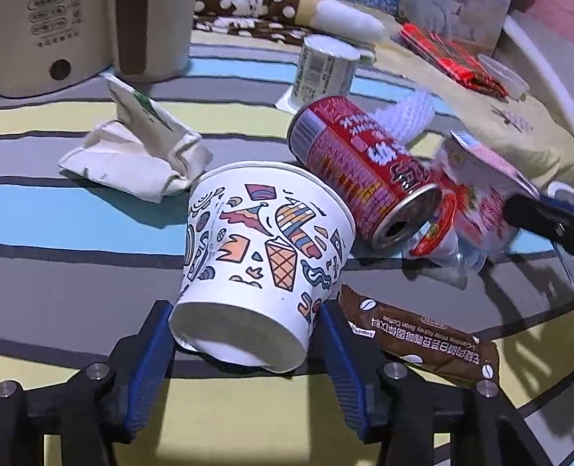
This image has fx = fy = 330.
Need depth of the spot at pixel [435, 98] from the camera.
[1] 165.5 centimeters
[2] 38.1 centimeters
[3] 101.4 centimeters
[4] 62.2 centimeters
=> [2]
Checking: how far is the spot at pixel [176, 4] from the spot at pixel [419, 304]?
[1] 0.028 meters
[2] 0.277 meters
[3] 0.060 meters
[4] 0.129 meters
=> [2]
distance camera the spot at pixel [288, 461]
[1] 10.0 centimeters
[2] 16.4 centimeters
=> [1]
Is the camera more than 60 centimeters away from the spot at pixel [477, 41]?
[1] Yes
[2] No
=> [1]
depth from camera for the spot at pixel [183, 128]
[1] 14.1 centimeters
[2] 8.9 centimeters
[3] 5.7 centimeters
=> [1]
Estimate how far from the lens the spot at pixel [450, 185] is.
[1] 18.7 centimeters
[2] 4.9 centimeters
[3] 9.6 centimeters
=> [1]
